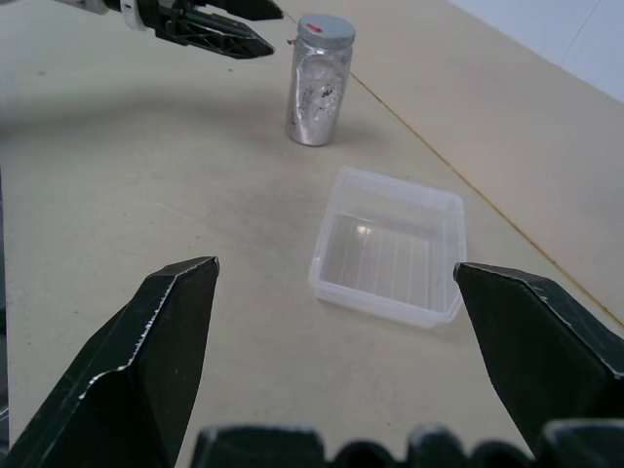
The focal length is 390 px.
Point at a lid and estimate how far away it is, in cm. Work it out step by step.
Pixel: (326, 31)
Opposite edges: (297, 31), (355, 31)
Span in the image = 355 - 297 = 58 px
True span ≈ 4.8 cm
Depth = focal length * true span / span in the image = 390 * 4.8 / 58 = 32.3 cm
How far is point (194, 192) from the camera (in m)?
0.321
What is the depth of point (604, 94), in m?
0.606
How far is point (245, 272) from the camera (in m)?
0.274
